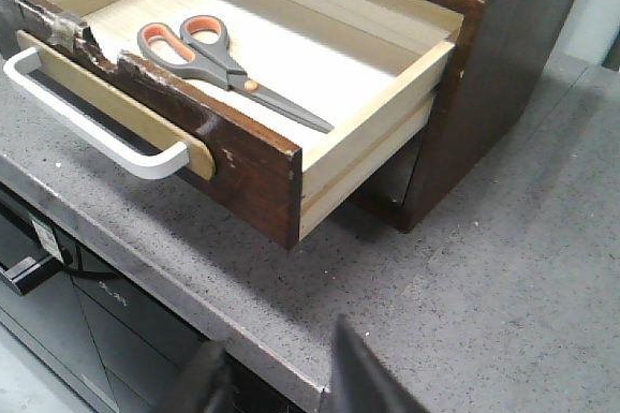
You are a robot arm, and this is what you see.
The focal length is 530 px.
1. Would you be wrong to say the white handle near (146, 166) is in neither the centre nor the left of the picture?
yes
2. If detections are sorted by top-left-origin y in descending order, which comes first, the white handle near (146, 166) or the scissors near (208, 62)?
the white handle
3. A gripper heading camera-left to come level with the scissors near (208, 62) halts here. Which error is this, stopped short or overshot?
stopped short
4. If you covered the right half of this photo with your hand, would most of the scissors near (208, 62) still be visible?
yes
